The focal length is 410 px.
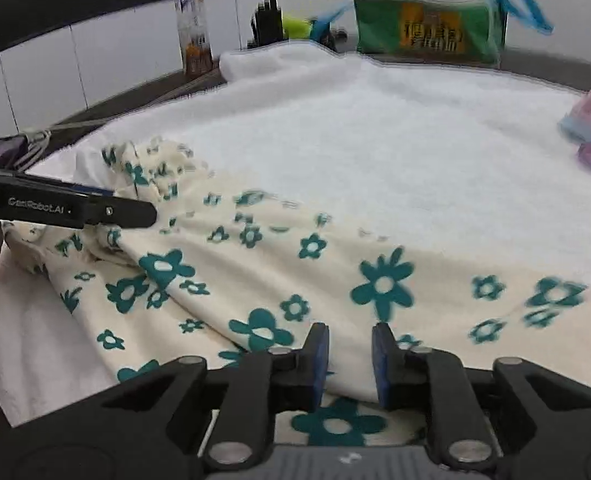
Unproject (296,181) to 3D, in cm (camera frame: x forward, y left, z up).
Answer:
(32.9, 0.0, 4.7)

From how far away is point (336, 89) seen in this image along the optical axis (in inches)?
21.14

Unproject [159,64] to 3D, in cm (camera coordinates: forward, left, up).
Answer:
(213.5, 81.1, 99.9)

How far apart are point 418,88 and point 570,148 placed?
0.717 feet

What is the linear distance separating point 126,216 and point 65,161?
26.0cm

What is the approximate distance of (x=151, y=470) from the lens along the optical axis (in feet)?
0.170

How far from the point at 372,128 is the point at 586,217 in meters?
0.239

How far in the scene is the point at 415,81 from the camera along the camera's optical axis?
1.673 feet

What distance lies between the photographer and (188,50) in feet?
2.571

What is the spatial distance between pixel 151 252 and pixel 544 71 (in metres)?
0.761

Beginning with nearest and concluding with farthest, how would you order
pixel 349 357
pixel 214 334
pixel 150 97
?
pixel 349 357
pixel 214 334
pixel 150 97

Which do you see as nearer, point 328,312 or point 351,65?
point 328,312

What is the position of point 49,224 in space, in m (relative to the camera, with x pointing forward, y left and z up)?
(0.213, 0.147, 0.009)

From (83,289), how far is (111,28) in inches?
84.20

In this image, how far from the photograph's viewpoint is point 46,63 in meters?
1.590

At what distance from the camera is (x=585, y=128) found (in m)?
0.338

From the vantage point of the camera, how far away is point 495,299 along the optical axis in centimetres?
15.2

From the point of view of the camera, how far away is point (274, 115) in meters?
0.481

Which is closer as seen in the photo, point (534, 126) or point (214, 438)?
point (214, 438)

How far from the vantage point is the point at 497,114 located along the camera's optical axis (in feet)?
1.337

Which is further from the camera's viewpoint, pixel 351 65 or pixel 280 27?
pixel 280 27

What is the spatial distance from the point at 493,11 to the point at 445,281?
0.681 metres

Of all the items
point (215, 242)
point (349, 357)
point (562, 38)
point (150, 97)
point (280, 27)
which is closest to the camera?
point (349, 357)
